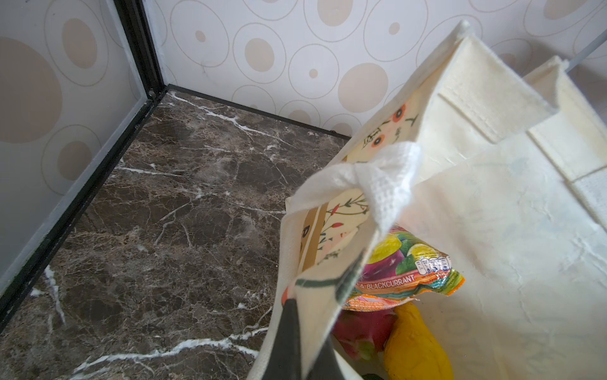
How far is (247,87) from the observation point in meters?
0.470

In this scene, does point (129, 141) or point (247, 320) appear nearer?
point (247, 320)

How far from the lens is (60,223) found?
307mm

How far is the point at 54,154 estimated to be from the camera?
11.76 inches

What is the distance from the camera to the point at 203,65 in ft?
1.443

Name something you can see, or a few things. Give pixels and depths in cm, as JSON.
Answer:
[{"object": "orange-red packet", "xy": [404, 273], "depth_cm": 19.6}, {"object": "pink dragon fruit", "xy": [360, 328], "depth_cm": 23.3}, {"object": "yellow fruit", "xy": [413, 342], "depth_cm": 22.4}]

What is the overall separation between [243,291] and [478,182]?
0.972 feet

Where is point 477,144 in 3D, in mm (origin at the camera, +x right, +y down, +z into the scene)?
(115, -28, 137)

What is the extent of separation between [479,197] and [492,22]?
0.337m

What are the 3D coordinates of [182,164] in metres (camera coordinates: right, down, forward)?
(-0.200, -0.042, 0.362)

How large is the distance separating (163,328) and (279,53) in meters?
0.449

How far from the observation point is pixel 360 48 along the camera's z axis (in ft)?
1.310

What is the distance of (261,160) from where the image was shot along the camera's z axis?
41.1cm

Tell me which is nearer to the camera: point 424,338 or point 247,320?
point 424,338

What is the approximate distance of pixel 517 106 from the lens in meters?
0.115

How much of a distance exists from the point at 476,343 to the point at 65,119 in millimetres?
585

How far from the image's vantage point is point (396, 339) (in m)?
0.231

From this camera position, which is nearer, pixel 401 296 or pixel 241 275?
pixel 401 296
